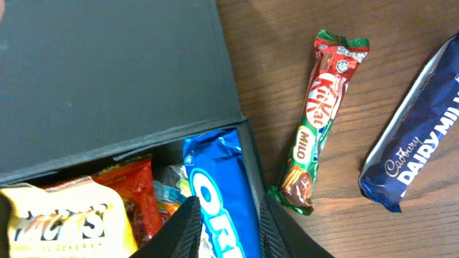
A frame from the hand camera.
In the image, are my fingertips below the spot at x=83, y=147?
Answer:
yes
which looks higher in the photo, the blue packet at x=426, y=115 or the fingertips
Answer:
the blue packet at x=426, y=115
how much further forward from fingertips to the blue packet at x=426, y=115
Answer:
8 cm
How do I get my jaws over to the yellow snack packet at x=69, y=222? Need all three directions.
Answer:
left 10 cm, then down 4 cm, then forward 4 cm
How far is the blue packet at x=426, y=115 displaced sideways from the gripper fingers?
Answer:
right 14 cm
